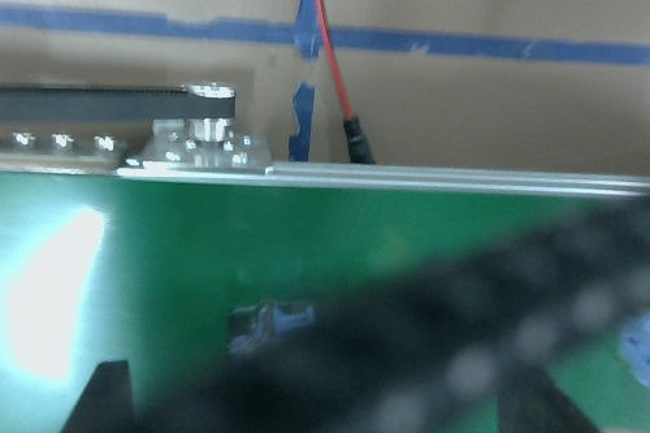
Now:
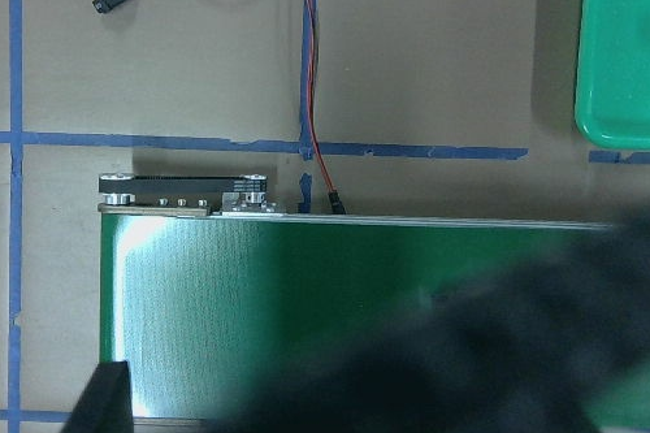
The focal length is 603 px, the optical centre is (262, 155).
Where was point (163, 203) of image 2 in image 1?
[25, 143]
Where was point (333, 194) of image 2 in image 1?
[352, 122]
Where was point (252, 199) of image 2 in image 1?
[207, 133]
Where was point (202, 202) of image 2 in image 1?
[103, 141]
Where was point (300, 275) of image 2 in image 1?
[298, 284]
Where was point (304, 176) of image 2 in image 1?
[303, 87]
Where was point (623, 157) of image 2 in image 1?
out of view
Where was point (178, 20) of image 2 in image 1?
out of view
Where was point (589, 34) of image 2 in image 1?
out of view
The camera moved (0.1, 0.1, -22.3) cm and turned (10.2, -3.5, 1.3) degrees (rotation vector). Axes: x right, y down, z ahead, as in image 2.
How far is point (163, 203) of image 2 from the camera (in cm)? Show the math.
In image 1: (25, 143)
Lens distortion: small
With the camera's turn undone = (25, 143) rotated by (-10.2, 3.5, -1.3) degrees = (65, 255)
Shift in x = 65 - 163 = -98 px
Pixels from centre = 65 - 262 = -197 px
Depth = (focal length × move right - pixels from centre × move ahead) / shift = (603 × 0.1 - (-197) × (-22.3)) / (-98) = (60.3 - 4393.1) / (-98) = -4332.8 / (-98) = 44.2 cm
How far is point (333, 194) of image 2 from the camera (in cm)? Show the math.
In image 1: (352, 122)
Lens distortion: small
With the camera's turn undone = (352, 122) rotated by (-10.2, 3.5, -1.3) degrees = (391, 228)
Shift in x = 391 - 333 = 58 px
Pixels from centre = 391 - 262 = 129 px
Depth = (focal length × move right - pixels from centre × move ahead) / shift = (603 × 0.1 - 129 × (-22.3)) / 58 = (60.3 - (-2876.7)) / 58 = 2937 / 58 = 50.6 cm
